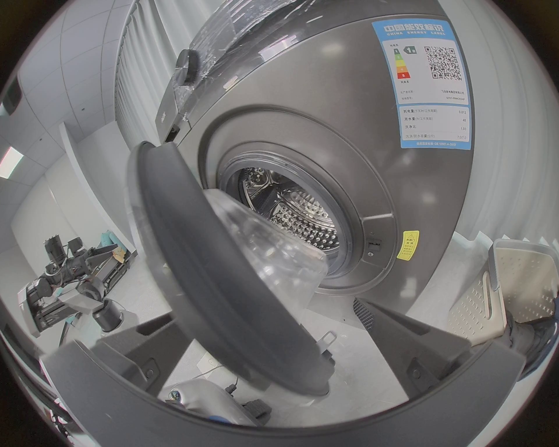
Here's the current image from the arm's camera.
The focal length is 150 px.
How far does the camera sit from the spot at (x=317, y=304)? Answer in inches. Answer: 18.7 in
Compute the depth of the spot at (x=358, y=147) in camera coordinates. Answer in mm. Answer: 125 mm
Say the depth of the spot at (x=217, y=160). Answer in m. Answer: 0.274 m
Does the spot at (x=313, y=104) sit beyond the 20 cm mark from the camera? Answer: no
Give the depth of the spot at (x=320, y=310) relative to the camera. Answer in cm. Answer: 51.0 cm
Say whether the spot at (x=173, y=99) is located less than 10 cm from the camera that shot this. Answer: no
